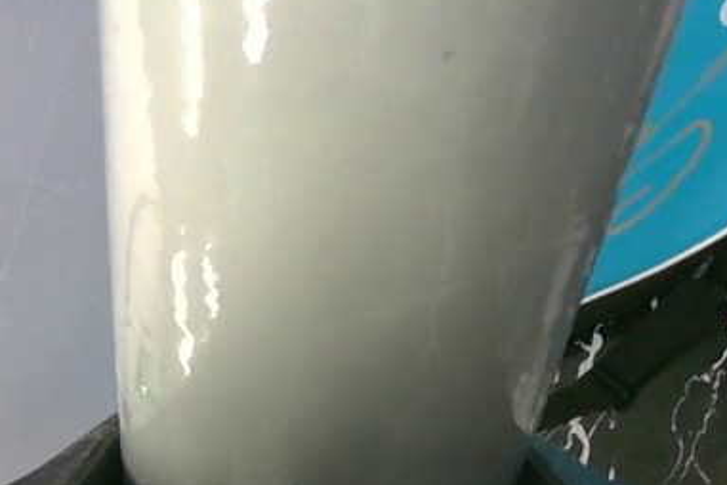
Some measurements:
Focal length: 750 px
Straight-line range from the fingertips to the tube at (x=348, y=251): 0.083m.
